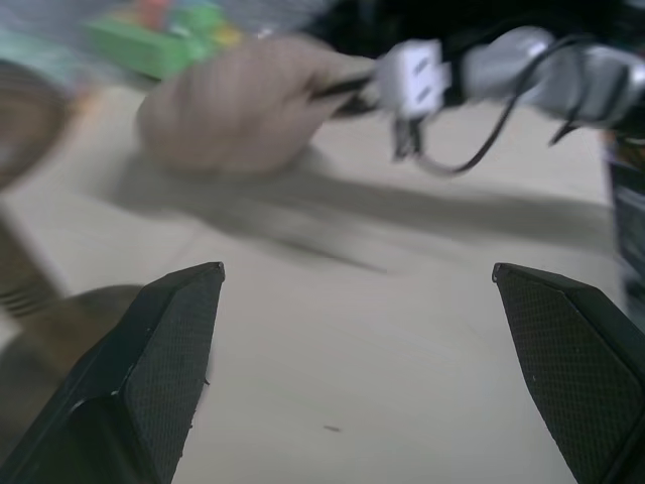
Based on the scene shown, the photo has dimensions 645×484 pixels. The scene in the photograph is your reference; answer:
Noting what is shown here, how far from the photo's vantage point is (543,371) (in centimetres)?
7.9

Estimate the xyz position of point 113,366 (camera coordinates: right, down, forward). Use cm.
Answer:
(-3.1, 1.8, 5.9)

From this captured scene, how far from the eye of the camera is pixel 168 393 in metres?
0.069

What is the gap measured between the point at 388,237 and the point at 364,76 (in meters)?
0.146

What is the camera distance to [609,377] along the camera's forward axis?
0.203ft

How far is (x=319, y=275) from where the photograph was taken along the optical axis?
1.152 feet

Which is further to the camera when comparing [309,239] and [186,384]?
[309,239]

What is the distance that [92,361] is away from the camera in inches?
2.39

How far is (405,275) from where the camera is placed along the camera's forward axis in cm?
34.7

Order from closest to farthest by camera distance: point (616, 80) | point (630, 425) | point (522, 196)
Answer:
1. point (630, 425)
2. point (616, 80)
3. point (522, 196)

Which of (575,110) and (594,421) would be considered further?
(575,110)

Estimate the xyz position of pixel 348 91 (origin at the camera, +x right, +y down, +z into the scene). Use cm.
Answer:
(2.3, -13.5, 34.9)

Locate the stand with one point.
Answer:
[39, 333]

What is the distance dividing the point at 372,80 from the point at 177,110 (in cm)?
17.5

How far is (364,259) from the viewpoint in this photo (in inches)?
14.21

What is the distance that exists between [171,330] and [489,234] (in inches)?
14.22

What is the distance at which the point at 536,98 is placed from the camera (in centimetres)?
31.6
